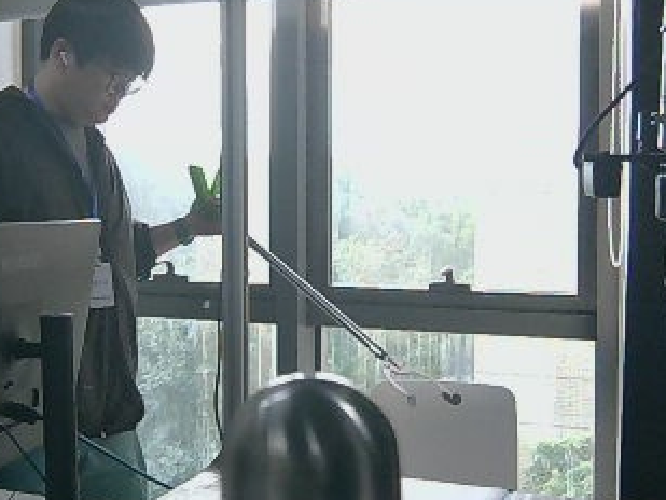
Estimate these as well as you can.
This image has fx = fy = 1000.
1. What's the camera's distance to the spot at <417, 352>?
2.85 metres
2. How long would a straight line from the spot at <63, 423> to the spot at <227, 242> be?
0.35 metres
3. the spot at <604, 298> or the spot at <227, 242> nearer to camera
the spot at <227, 242>
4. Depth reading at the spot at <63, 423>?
1.22 metres
